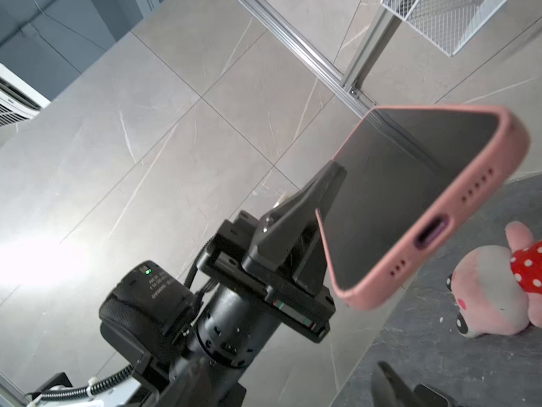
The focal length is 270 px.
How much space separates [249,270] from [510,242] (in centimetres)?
38.4

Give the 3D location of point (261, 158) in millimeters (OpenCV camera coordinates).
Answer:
(-21, -106, 710)

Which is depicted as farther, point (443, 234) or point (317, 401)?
point (317, 401)

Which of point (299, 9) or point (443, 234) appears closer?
point (443, 234)

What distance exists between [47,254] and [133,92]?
401 millimetres

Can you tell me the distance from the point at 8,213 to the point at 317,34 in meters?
0.823

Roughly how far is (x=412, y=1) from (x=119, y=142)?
65.8cm

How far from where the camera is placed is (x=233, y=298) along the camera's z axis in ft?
0.597

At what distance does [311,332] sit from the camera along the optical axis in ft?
0.586

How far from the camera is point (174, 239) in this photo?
0.657m

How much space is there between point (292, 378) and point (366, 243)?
2.178 feet

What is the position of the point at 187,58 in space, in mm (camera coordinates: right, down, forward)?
(-213, -349, 747)

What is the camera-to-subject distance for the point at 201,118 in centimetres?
71.9

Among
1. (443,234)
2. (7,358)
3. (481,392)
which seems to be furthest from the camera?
(7,358)

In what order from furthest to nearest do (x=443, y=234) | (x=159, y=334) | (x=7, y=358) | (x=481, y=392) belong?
1. (x=7, y=358)
2. (x=481, y=392)
3. (x=159, y=334)
4. (x=443, y=234)

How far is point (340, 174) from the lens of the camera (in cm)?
18.0

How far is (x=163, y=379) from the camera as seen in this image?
0.218 metres

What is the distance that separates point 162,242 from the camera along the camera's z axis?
25.75 inches

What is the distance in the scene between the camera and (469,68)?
49.3 centimetres

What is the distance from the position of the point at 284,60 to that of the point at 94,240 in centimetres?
63.5

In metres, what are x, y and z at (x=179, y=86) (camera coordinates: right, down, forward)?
(-0.230, -0.275, 0.731)

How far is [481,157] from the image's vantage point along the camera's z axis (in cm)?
6.7

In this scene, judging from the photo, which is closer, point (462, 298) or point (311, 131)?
point (462, 298)
